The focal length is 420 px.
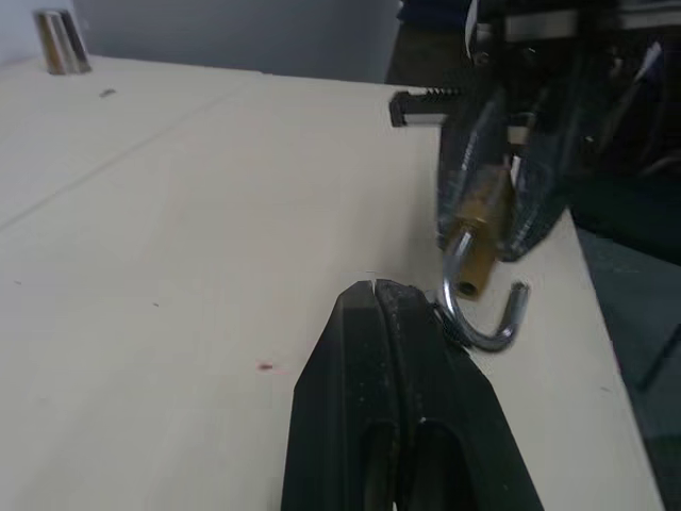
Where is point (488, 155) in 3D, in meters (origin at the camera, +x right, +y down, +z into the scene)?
(0.038, -0.027, 0.109)

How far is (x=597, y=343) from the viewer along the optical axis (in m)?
0.210

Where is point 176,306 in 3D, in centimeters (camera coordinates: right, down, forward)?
(-8.5, 2.5, 21.7)

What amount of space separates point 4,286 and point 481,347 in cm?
25.8

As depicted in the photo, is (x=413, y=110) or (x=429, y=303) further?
(x=413, y=110)

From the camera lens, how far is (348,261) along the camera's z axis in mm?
250

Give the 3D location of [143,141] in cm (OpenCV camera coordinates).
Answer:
(-18.2, -10.8, 38.4)

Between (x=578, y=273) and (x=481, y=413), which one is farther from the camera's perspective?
(x=578, y=273)

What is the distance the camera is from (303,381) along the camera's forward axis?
0.069 meters

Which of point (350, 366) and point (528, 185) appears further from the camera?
point (528, 185)

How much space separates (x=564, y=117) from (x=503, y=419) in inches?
3.11

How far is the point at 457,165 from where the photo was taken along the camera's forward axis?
0.357 ft

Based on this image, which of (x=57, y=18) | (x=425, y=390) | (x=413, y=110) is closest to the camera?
(x=425, y=390)

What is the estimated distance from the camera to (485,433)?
0.060 metres

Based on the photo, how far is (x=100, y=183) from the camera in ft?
1.055

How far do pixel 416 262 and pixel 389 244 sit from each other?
0.022 metres

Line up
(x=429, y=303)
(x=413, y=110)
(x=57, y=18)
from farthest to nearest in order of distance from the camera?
(x=57, y=18) → (x=413, y=110) → (x=429, y=303)

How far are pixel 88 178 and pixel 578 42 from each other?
0.341 m

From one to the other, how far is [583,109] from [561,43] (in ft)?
0.086

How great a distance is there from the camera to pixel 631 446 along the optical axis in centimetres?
16.7

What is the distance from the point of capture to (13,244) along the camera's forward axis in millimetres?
257

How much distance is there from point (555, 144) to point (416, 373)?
0.231ft

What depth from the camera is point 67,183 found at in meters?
0.318
